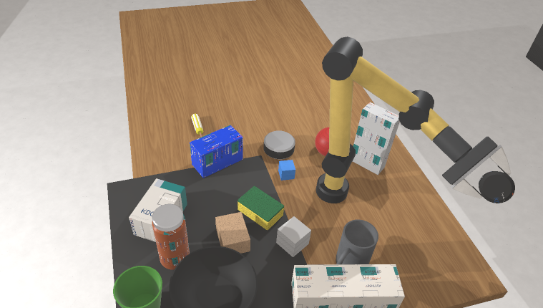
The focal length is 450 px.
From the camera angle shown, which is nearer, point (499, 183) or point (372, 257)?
point (499, 183)

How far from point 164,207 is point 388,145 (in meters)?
0.568

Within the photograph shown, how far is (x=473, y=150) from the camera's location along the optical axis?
89.9 centimetres

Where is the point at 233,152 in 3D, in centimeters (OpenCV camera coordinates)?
(-9.8, -0.4, 114.9)

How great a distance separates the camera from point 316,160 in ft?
3.954

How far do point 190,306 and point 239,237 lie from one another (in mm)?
172

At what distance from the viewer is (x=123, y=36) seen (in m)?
1.615

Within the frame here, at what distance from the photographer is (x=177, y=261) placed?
3.012 feet

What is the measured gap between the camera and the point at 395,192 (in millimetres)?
1139

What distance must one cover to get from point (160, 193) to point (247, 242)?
22.8 centimetres

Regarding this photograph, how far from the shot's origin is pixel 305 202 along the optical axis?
1.098 m

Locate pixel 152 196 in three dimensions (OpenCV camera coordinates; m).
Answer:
(-0.268, 0.096, 1.000)

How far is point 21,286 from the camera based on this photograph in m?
1.810

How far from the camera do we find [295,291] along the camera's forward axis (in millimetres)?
874

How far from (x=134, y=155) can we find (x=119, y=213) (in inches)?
7.70

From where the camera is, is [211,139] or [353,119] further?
[353,119]
